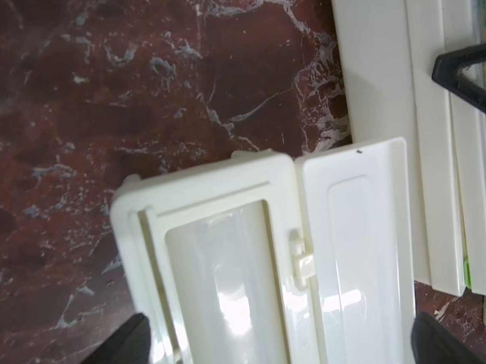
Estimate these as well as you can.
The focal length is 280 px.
Q: Left or right: where is the lid at (220, 262) relative to the jaws?
A: Left.
Q: How far forward is the lid at (220, 262), measured from the fingertips along where the gripper points (centimetres)?
A: 5.5 cm.
